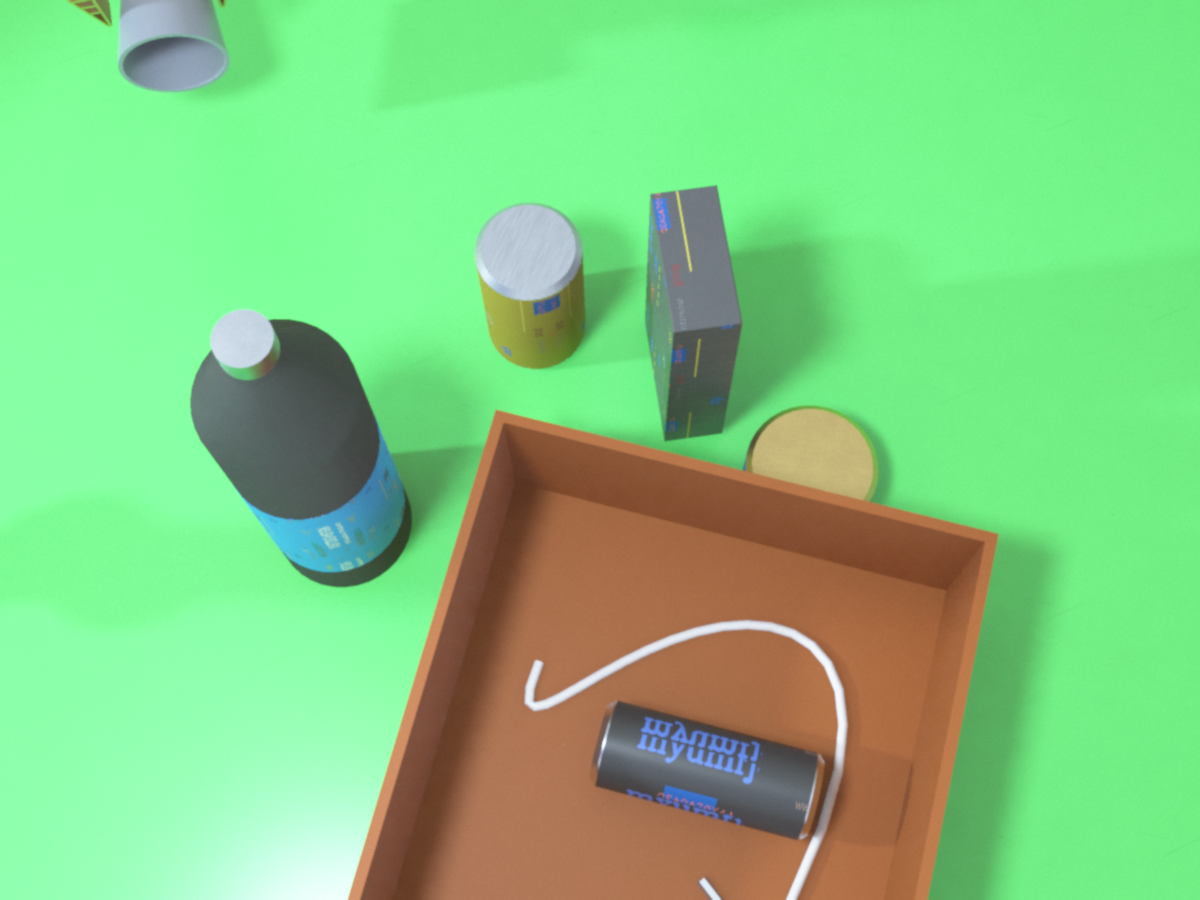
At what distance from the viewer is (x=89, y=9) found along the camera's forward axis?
40.87 inches

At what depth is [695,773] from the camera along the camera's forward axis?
37.97 inches

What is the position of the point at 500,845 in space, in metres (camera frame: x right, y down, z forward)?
(-0.061, 0.241, 1.003)

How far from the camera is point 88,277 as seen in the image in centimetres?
113.1

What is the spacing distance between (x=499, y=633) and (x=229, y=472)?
9.96 inches

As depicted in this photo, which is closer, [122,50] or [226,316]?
[226,316]

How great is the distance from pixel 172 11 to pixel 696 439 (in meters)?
0.431

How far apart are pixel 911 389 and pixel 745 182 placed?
7.41 inches

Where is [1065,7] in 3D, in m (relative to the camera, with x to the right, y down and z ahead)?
(0.338, -0.321, 1.193)

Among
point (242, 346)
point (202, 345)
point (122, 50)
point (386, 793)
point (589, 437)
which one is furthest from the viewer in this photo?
point (202, 345)

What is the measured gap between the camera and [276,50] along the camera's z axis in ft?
3.896

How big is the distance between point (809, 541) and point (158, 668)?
41.9cm

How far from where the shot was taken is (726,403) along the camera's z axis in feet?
3.395

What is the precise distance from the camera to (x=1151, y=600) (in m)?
1.051

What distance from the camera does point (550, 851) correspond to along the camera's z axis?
1.002 m

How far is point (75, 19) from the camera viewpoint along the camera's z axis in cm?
119.8

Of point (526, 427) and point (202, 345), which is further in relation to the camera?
point (202, 345)
